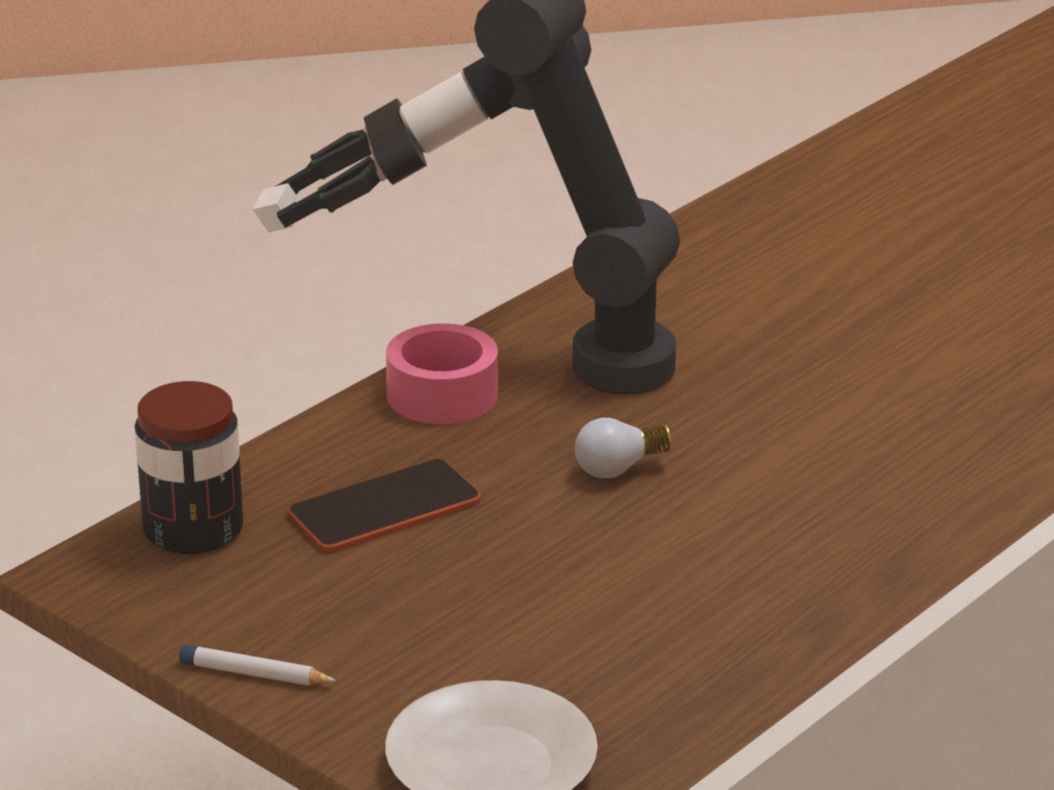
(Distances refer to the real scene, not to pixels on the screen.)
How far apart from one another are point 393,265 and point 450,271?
0.088 metres

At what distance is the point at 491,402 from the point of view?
2591 millimetres

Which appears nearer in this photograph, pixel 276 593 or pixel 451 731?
pixel 451 731

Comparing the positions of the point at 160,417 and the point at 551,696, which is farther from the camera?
the point at 160,417

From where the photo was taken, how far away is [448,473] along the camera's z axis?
2.482 meters

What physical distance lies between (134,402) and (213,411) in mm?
1531

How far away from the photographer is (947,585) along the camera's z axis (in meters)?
2.351

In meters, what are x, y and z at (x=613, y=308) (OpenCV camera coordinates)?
(0.080, -0.080, 2.593)

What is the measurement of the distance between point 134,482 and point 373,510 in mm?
1301

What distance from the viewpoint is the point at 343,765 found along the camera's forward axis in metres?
2.140

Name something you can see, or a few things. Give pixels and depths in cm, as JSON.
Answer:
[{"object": "bulb", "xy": [617, 446], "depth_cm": 245.9}, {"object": "plate", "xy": [491, 739], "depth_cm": 216.2}]

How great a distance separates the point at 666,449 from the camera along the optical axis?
98.11 inches

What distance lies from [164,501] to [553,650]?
0.359m

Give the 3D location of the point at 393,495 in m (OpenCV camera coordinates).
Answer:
(-0.118, 0.088, 2.451)

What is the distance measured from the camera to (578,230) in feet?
14.086

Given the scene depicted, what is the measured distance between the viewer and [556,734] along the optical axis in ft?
7.082

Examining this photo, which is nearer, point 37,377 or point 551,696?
point 551,696

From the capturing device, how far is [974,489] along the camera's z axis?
2479 millimetres
